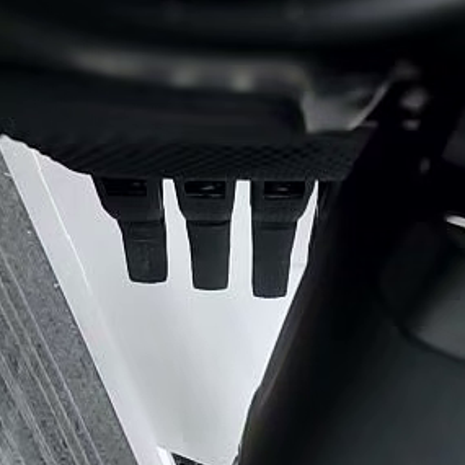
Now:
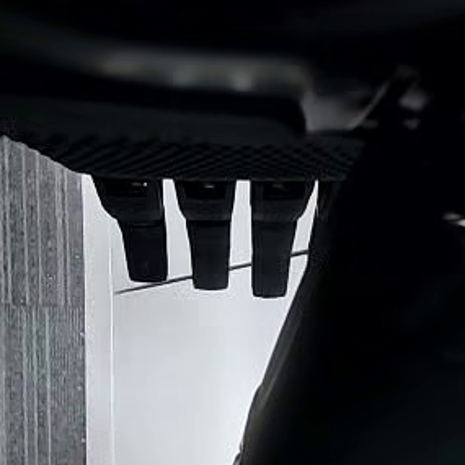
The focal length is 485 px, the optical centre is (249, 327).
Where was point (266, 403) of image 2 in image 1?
on the gripper
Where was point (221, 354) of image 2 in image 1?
hidden
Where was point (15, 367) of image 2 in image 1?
out of view
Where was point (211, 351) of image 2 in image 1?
hidden
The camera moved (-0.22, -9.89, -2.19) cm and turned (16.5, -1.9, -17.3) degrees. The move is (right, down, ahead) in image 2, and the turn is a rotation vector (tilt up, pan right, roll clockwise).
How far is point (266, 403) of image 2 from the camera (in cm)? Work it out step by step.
In image 1: it moves with the camera, so can't triangulate
Depth ≈ 6.1 cm
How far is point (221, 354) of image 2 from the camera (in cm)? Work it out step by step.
In image 1: hidden, so can't triangulate
Depth ≈ 40.9 cm
